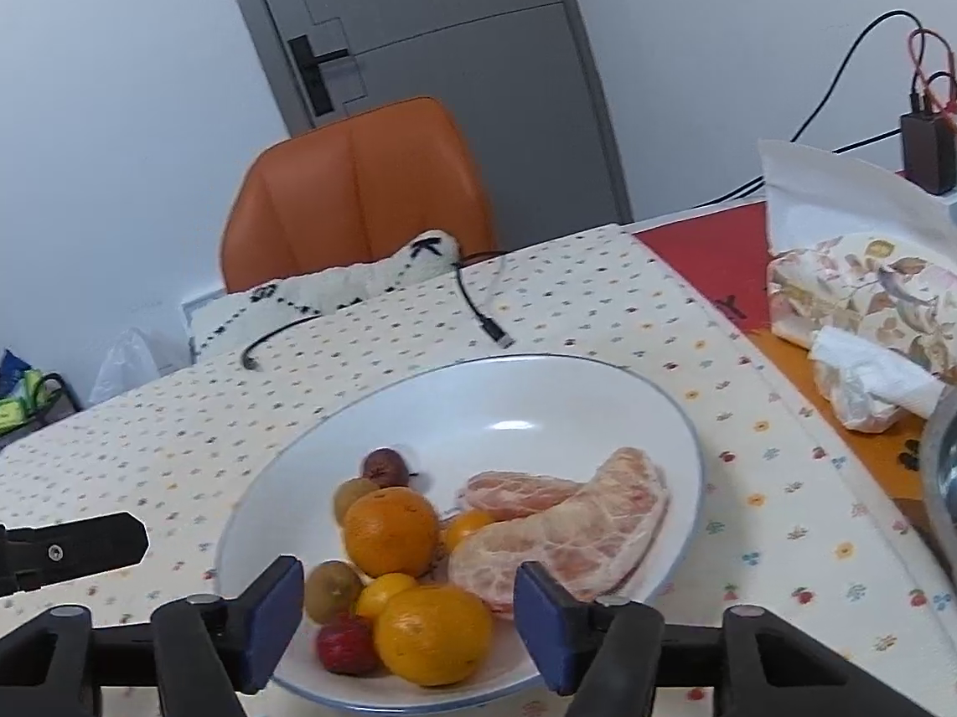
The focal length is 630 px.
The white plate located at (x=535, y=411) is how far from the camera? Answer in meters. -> 0.312 m
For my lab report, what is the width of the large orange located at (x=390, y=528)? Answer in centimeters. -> 3.9 cm
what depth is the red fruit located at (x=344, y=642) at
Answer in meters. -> 0.215 m
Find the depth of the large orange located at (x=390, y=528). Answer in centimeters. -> 24.5 cm
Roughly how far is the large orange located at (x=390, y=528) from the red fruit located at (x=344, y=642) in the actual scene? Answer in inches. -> 2.0 in
